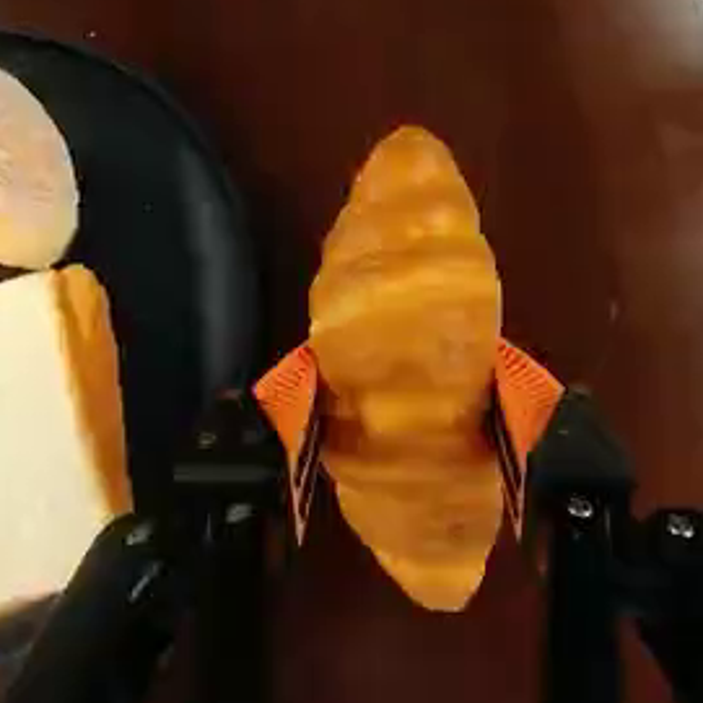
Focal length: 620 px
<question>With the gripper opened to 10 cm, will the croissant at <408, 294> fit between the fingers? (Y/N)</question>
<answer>Y.</answer>
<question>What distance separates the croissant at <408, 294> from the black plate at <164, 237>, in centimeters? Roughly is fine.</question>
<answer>14 cm.</answer>
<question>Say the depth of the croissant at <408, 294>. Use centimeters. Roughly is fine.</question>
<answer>17 cm.</answer>
